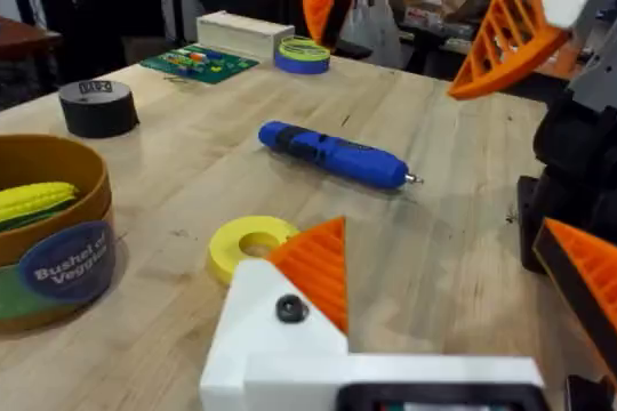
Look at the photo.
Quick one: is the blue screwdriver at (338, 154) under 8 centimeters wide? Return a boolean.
True

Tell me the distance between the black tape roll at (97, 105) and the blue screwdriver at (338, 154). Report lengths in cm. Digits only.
31.0

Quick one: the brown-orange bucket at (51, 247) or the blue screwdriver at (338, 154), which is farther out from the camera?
blue screwdriver

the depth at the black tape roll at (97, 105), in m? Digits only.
0.524

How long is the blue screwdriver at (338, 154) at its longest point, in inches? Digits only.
8.7

